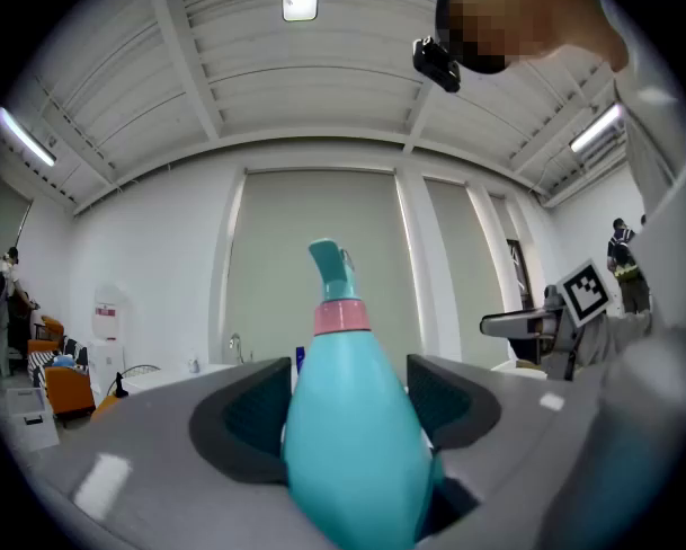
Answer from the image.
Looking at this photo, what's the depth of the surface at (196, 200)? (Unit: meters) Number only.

1.14

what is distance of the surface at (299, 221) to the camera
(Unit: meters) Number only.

1.35

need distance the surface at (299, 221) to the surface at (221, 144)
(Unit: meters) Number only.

1.13

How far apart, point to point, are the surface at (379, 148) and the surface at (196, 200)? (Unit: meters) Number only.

1.76

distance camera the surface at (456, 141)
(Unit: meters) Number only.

1.39

